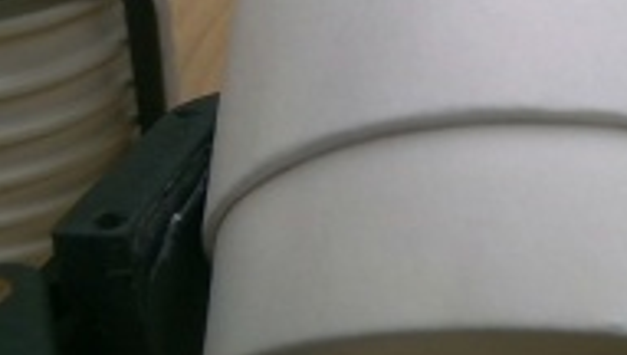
[request] From the camera, how far is the cup at <523, 60> in centimetres? Don't guess: give "none" if it isn't shown.
[reply] 5.4
[request] Depth estimate for the spot at pixel <474, 323>, please. In centimetres, please.
[reply] 5.1
[request] Would you say the spot at pixel <316, 21> sits under 10 centimeters away from the camera?
[reply] yes
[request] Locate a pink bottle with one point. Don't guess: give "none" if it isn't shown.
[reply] none
